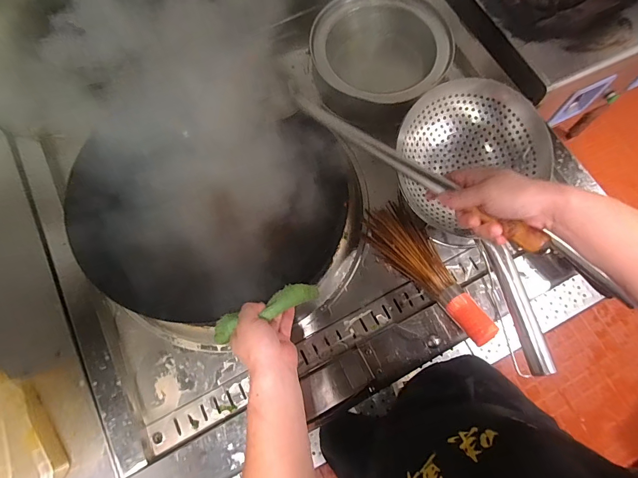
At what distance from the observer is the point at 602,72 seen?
1.098 metres

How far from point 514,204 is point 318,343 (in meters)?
0.443

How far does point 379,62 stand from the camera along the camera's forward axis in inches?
34.86

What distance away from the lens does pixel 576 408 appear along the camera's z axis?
4.391 ft

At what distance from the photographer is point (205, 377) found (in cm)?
68.4

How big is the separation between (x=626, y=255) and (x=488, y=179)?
0.143m

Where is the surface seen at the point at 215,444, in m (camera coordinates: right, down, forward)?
(-0.166, 0.336, 0.605)

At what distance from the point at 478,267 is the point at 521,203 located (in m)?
0.374

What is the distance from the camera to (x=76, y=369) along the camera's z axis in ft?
2.139

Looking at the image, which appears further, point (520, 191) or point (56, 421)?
point (56, 421)

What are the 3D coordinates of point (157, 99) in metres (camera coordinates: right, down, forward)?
(-0.231, -0.203, 0.542)

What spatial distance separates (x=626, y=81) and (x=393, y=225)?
3.347 feet

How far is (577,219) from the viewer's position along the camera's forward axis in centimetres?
34.7

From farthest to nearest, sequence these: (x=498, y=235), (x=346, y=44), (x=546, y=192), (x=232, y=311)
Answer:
(x=346, y=44) > (x=232, y=311) > (x=498, y=235) > (x=546, y=192)

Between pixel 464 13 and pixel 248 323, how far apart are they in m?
0.924

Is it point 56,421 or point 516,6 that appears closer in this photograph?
point 56,421

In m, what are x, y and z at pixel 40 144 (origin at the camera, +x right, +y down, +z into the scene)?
(-0.600, -0.206, 0.824)

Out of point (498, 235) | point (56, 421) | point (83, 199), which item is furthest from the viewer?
point (56, 421)

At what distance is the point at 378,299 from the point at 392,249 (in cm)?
10.4

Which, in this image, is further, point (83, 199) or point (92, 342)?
point (92, 342)

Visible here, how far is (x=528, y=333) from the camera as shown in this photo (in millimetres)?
549

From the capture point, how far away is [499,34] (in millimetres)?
846

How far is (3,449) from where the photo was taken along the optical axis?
518 millimetres
